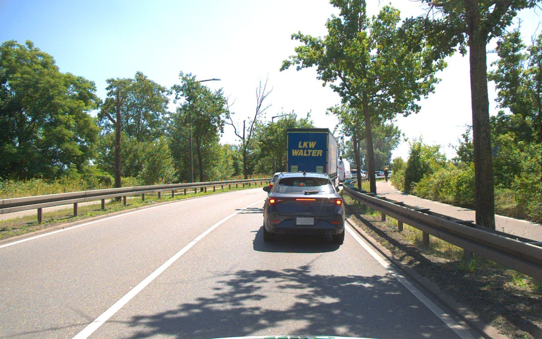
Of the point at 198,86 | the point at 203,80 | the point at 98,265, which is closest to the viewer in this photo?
the point at 98,265

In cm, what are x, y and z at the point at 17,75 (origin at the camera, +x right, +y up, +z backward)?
(-1941, 653, -3432)

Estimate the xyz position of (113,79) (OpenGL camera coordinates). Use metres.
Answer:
(-19.90, 10.24, -56.17)

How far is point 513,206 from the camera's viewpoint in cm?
1266

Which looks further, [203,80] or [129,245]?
[203,80]

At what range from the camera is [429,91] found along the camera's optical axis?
18830 mm

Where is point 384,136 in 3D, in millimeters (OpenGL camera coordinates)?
(6734, 1811, -28073)

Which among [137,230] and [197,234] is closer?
[197,234]

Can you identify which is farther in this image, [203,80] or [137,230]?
[203,80]

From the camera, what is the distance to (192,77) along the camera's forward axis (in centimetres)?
3108

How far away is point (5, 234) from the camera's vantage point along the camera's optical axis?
10.0 m

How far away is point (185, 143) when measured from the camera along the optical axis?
1760 inches

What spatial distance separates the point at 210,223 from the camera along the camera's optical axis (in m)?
13.1

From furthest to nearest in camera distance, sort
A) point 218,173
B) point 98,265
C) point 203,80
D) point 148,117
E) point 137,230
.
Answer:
1. point 148,117
2. point 218,173
3. point 203,80
4. point 137,230
5. point 98,265

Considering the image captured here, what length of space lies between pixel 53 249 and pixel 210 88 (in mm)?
22292

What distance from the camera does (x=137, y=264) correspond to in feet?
23.9

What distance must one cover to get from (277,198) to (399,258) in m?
2.53

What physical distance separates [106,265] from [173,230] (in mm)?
3932

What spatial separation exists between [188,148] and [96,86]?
32.0 ft

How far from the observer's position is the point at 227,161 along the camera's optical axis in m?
53.2

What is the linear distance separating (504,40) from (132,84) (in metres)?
55.8

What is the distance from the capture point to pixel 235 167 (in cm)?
6380

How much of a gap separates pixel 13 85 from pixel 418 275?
33410 millimetres
